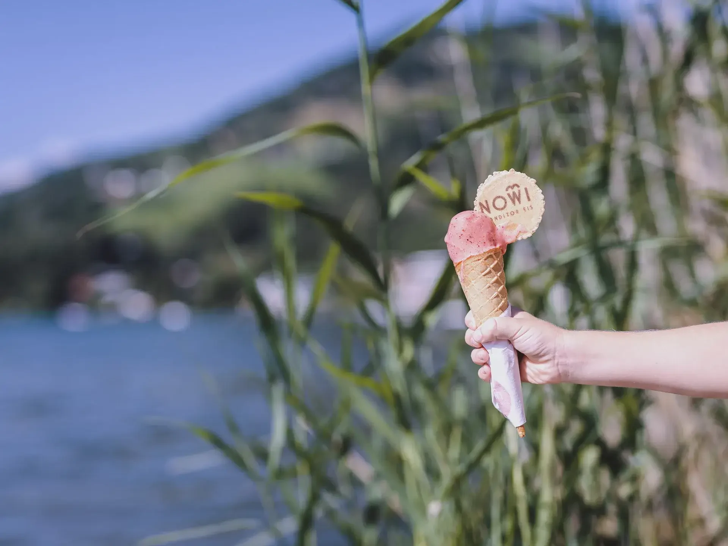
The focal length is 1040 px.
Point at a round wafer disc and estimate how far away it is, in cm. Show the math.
Pixel: (511, 200)
Endpoints: (482, 183), (541, 218)
Size in the image = sqrt((541 - 482)^2 + (218 - 183)^2) = 69 px
Physical size: about 5.5 cm
Depth = focal length * physical size / size in the image = 1040 * 5.5 / 69 = 82.9 cm
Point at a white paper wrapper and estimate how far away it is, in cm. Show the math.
Pixel: (506, 379)
Endpoints: (503, 312), (515, 426)
Size in the image = sqrt((515 - 503)^2 + (426 - 312)^2) = 115 px
Physical size: about 8.8 cm
Depth = focal length * physical size / size in the image = 1040 * 8.8 / 115 = 79.6 cm
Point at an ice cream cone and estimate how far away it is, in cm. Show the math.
Pixel: (485, 289)
Endpoints: (477, 254), (519, 436)
Size in the image = sqrt((519 - 477)^2 + (436 - 254)^2) = 187 px
Physical size: about 15.1 cm
Depth = focal length * physical size / size in the image = 1040 * 15.1 / 187 = 84.0 cm
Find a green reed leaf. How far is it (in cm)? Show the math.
Pixel: (231, 159)
Endpoints: (76, 235), (338, 124)
Size in the image = sqrt((338 - 76)^2 + (235 - 124)^2) = 285 px
Physical size: about 26.3 cm
Depth = focal length * physical size / size in the image = 1040 * 26.3 / 285 = 96.0 cm
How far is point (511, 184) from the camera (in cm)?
83.7
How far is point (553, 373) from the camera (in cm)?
82.2
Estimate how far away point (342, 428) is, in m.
1.248
